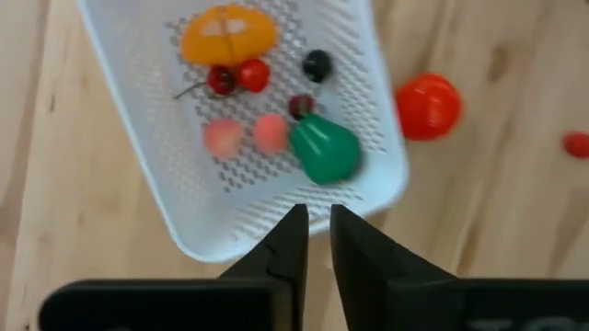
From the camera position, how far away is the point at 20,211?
0.243 m

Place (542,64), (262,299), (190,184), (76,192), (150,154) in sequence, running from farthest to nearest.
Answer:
(542,64) → (76,192) → (190,184) → (150,154) → (262,299)

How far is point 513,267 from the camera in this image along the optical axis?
0.302 meters

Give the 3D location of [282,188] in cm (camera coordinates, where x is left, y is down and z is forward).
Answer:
(1.3, 1.7, 25.9)

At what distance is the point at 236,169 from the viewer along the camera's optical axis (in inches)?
10.04

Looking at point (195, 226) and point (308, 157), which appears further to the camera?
point (308, 157)

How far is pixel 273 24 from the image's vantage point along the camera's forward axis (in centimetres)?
22.6

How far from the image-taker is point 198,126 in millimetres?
246

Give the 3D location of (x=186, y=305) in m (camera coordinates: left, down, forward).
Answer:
(0.013, 0.016, 0.035)

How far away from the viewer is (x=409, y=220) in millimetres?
282

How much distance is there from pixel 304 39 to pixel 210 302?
0.803ft

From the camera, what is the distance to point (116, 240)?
10.05 inches

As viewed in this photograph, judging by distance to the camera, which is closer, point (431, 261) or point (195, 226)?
point (195, 226)

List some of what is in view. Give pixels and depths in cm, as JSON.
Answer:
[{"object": "dark ball", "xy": [317, 63], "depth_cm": 23.1}, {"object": "orange slice", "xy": [226, 33], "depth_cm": 20.9}, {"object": "green pear", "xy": [324, 151], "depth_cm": 22.2}]

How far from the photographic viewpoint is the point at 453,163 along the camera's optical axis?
0.914ft

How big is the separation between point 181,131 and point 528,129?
0.316 m

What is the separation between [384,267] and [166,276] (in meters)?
0.254

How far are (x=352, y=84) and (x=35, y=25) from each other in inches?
9.62
